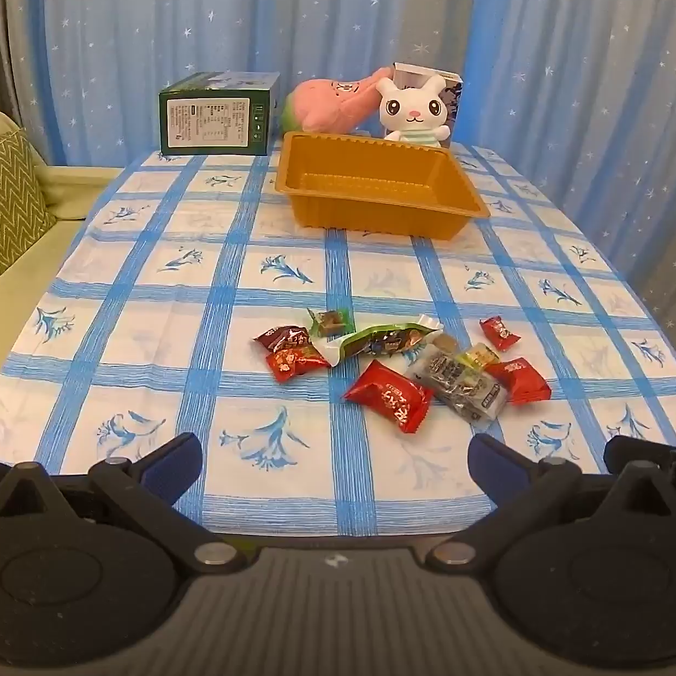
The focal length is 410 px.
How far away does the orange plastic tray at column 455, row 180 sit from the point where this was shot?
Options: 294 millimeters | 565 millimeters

565 millimeters

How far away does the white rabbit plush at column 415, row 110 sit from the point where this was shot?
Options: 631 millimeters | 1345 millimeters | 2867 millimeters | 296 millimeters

631 millimeters

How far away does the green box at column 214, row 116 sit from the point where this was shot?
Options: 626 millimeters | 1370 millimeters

626 millimeters

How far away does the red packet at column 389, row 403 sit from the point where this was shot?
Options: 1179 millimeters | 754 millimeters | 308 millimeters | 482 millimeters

308 millimeters

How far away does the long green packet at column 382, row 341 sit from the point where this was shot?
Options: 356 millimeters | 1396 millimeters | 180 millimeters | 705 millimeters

356 millimeters

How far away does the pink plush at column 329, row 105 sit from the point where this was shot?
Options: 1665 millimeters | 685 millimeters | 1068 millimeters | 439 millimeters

685 millimeters

